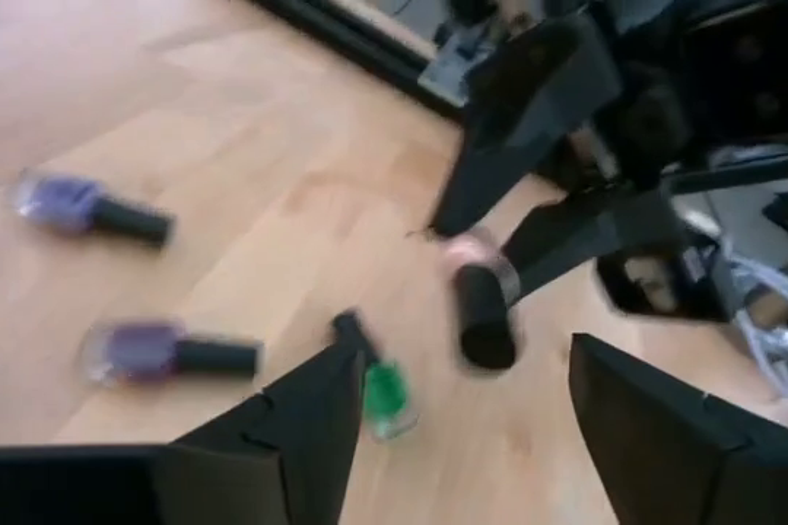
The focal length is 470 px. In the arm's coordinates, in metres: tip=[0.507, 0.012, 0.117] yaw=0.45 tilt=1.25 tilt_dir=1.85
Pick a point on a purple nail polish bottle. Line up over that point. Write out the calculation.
Purple nail polish bottle: at (64, 203)
Going straight down, the gripper lands at: (464, 349)
Gap right in the image ≈ -0.136 m
Gap up in the image ≈ 0.101 m
Image right, in the arm's axes = (cos(yaw), sin(yaw)) = (cos(0.45), sin(0.45)) = (0.900, 0.435)
Image up, in the arm's axes = (-sin(yaw), cos(yaw)) = (-0.435, 0.900)
Move = gap right · image right + gap up · image up = -0.136 · (0.900, 0.435) + 0.101 · (-0.435, 0.900) = (-0.166, 0.032) m
Target = tip + move = (0.507, 0.012) + (-0.166, 0.032) = (0.341, 0.044) m
Distance to move = √((-0.166)² + 0.032²) = 0.169 m
Lined up before moving (within 0.02 m)? 0.169 ≥ 0.02, so no
